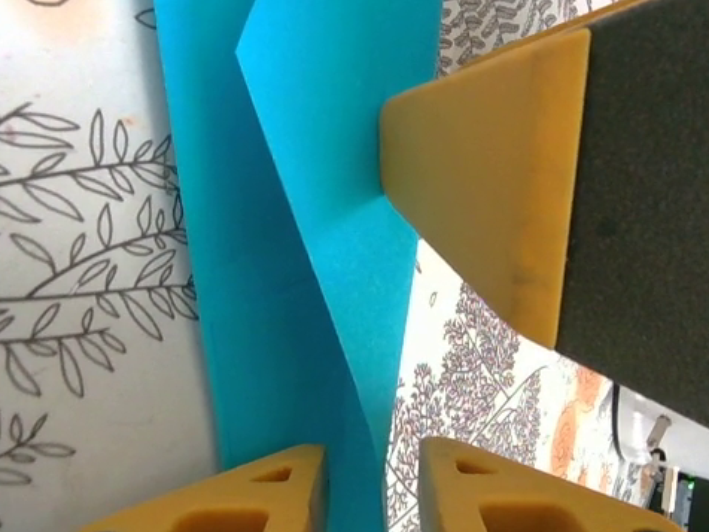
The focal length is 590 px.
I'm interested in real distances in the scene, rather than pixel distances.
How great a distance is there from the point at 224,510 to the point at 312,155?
5.0 cm

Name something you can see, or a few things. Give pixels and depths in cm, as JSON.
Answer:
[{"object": "paper", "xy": [294, 191], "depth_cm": 8.6}]

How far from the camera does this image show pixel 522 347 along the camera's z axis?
0.601ft

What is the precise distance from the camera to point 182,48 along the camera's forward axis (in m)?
0.077

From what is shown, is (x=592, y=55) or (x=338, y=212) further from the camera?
(x=338, y=212)

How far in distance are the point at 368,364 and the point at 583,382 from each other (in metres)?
0.166

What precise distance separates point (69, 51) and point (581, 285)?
0.064 metres

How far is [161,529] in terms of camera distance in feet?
0.218

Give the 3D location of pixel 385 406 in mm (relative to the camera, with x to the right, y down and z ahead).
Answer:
(6, 25, 106)

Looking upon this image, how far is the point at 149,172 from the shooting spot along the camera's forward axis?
0.251 ft

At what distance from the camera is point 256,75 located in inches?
3.15

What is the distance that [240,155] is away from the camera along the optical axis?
0.085 meters

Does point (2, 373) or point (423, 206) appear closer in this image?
point (2, 373)

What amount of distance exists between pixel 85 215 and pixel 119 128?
12mm

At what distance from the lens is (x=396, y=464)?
13.0cm

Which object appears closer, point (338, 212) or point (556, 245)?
point (556, 245)

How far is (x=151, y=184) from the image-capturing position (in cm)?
7.7

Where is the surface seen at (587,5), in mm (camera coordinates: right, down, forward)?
(86, -96, 212)
